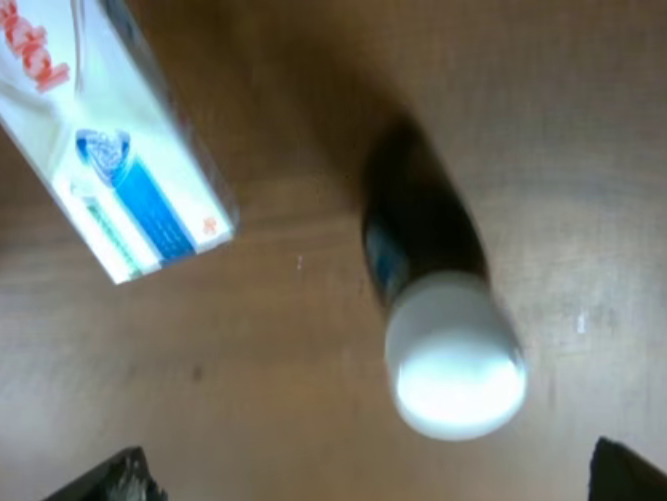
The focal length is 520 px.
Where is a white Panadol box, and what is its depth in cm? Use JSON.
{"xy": [51, 55], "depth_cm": 15.2}
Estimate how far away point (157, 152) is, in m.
0.169
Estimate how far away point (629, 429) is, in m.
0.273
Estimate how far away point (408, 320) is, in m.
0.112
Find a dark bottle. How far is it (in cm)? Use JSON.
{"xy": [456, 365], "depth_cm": 10.5}
